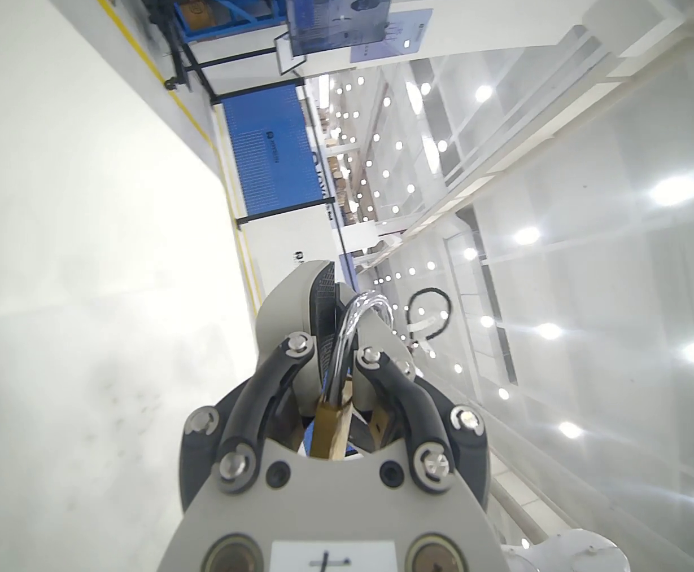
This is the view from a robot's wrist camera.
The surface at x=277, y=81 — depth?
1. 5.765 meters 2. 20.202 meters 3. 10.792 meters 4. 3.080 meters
4. 3.080 meters
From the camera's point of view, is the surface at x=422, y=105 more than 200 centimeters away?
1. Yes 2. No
1. Yes
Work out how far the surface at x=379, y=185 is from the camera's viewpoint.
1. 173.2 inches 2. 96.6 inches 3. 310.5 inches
3. 310.5 inches
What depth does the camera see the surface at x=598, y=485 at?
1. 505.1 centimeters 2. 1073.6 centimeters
1. 505.1 centimeters
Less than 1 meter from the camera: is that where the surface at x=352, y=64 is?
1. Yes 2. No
2. No
